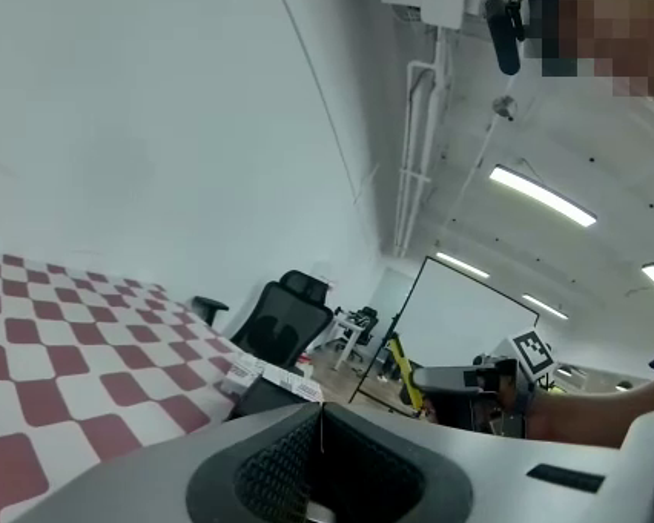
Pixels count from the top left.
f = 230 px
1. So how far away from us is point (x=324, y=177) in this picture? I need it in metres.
Approx. 1.833 m
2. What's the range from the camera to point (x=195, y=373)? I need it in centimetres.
Approx. 43.8 cm
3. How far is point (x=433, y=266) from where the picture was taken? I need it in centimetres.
Approx. 193.8 cm
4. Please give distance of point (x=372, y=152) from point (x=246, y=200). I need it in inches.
Approx. 71.4 in
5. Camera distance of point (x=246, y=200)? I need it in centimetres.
Approx. 118.9 cm
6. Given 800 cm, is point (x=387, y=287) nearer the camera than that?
Yes
